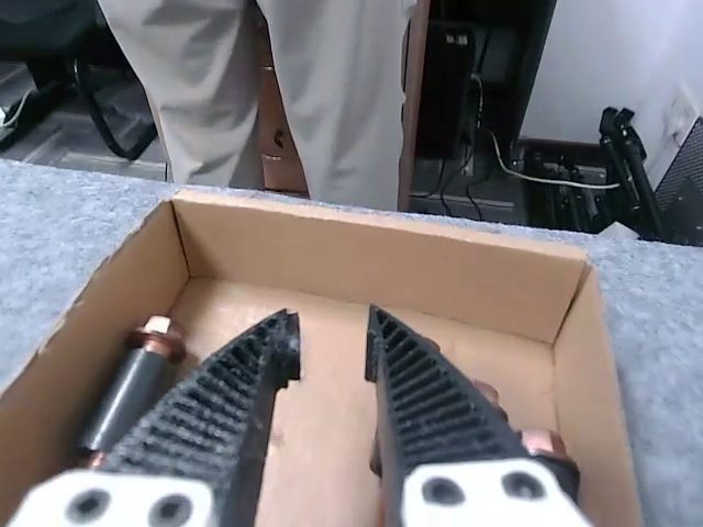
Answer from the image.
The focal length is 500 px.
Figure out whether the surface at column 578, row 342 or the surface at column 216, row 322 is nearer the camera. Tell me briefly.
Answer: the surface at column 578, row 342
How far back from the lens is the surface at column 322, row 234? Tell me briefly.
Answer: 180 millimeters from the camera.
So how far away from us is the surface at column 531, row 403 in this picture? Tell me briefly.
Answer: 166 millimeters or so.
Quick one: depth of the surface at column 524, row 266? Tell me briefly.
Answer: It's 165 millimeters away.
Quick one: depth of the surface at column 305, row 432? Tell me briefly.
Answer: 164 millimeters from the camera.
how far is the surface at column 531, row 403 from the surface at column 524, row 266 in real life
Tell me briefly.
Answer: Best guess: 45 millimeters.
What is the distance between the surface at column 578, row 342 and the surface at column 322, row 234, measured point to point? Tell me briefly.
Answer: Just about 90 millimeters.
